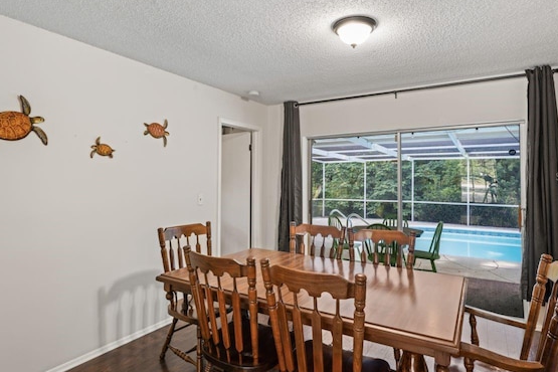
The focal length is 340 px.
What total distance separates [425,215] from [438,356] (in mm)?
3008

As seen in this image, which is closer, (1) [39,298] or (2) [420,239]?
(1) [39,298]

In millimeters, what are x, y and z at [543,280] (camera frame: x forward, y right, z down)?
(1694, 1318, 467)

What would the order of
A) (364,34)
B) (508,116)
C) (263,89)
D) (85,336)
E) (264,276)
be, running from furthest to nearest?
1. (263,89)
2. (508,116)
3. (85,336)
4. (364,34)
5. (264,276)

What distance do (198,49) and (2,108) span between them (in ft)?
4.53

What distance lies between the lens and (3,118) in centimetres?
219

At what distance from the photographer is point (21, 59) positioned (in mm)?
2267

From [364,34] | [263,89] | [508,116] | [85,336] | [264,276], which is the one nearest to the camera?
[264,276]

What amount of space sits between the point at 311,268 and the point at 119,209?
171cm

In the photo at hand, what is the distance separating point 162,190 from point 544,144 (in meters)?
3.50

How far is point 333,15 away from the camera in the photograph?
83.6 inches

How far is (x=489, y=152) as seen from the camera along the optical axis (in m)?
3.70

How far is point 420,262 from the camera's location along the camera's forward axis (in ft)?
16.4

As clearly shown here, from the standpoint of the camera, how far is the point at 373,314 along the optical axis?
156cm

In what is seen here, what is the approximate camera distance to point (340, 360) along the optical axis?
137cm

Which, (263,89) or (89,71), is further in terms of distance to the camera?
(263,89)

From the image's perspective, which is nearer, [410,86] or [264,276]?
[264,276]

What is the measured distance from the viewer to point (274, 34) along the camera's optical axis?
2.41 meters

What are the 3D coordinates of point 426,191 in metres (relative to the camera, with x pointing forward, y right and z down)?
(4.02, 1.76, 0.06)

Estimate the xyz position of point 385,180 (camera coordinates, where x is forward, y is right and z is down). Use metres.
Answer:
(4.10, 1.29, -0.07)

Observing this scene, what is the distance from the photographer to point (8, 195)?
2221mm

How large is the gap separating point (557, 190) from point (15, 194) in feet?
13.8

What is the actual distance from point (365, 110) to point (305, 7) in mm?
2215
